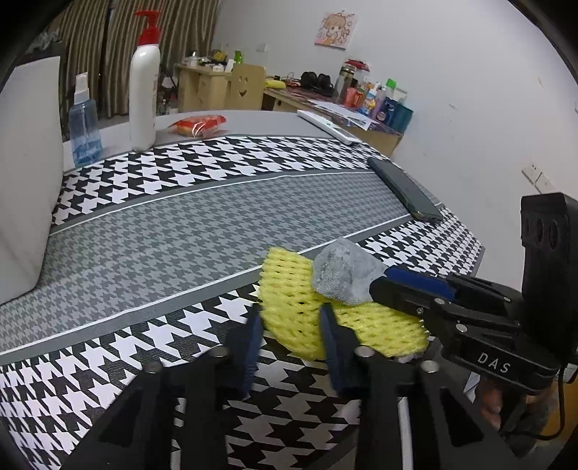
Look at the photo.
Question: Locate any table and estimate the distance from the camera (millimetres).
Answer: <253, 119>, 380mm

